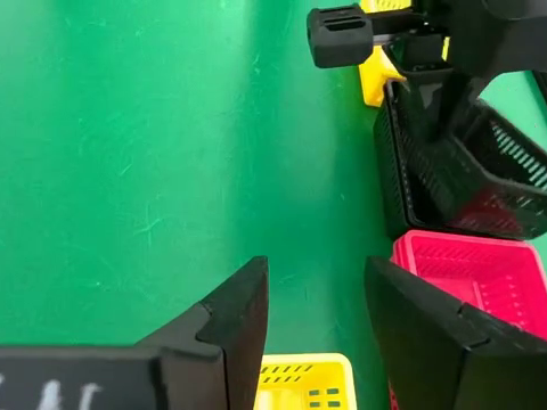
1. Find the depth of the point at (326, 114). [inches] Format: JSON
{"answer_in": 14.9}
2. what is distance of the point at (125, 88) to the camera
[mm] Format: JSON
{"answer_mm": 334}
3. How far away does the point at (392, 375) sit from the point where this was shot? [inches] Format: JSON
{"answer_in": 3.4}
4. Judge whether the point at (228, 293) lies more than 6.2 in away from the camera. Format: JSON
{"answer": false}
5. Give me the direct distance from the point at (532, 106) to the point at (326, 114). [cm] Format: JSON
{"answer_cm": 30.4}
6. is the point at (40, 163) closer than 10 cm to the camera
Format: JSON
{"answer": false}
